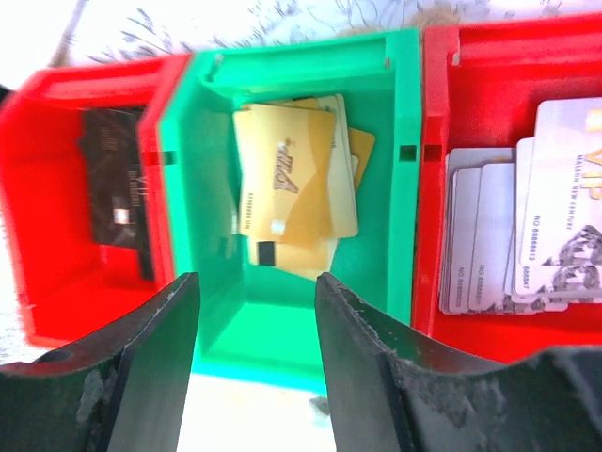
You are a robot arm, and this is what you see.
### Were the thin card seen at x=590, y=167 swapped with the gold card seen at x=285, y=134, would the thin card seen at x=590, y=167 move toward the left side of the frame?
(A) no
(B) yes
(B) yes

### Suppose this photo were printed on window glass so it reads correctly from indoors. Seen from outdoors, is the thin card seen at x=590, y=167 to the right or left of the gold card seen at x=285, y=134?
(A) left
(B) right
(A) left

